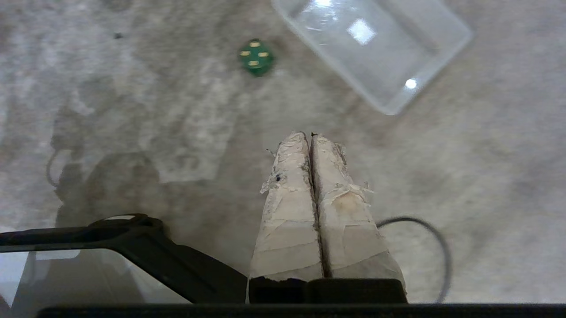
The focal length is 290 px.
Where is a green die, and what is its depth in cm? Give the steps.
Pixel: (256, 56)
Edges: (244, 68), (267, 48)
Apparent size = sqrt((267 - 244)^2 + (68 - 48)^2) = 30 px
Actual size ≈ 5.1 cm
Depth = focal length * actual size / apparent size = 290 * 5.1 / 30 = 49.3 cm
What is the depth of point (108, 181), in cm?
57.2
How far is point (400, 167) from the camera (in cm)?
53.7
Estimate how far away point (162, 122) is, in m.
0.553
